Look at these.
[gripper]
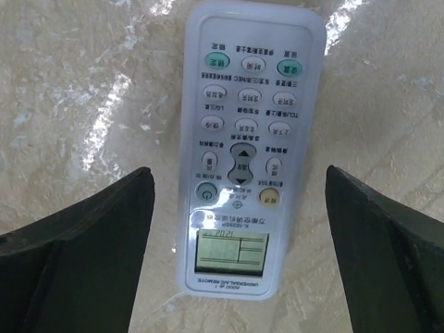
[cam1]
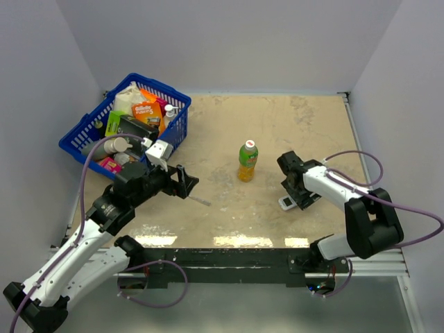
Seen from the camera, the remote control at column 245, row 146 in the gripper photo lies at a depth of 5.4 in.
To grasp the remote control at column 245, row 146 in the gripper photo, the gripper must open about 1.9 in.
